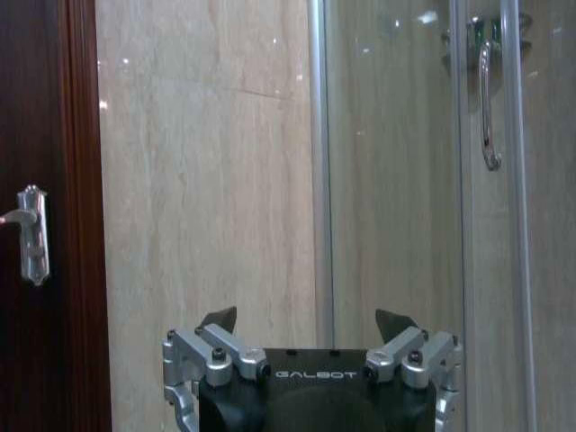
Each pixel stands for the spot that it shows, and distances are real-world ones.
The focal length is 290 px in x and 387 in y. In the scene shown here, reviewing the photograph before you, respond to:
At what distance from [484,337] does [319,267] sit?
1.311 feet

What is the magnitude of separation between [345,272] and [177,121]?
1.586ft

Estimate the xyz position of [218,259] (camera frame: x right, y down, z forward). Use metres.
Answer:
(-0.171, 0.072, 0.670)

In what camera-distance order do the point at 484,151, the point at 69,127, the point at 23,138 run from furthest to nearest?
1. the point at 23,138
2. the point at 69,127
3. the point at 484,151

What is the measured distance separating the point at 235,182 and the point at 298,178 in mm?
178

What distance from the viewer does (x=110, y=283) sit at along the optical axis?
0.561 metres

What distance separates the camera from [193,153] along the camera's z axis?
0.647 meters

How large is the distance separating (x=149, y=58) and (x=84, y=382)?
0.488 meters

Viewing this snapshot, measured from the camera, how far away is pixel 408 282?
1.973ft

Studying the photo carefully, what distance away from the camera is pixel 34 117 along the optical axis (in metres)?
0.581

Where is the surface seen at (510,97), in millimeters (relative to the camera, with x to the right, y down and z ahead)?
(354, -146, 471)

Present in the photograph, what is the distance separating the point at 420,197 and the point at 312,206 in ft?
1.000

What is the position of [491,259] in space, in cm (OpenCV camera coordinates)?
(33.4, 5.3, 48.7)

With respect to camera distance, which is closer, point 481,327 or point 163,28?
point 481,327

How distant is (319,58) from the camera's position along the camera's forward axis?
2.629 ft

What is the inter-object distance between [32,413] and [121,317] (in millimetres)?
223

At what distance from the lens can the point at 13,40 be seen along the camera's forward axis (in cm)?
56.8

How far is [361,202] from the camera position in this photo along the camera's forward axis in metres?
0.707

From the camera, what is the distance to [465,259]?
507 mm

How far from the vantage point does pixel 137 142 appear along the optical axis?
1.936ft

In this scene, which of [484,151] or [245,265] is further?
[245,265]

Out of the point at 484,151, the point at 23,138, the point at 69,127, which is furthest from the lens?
the point at 23,138
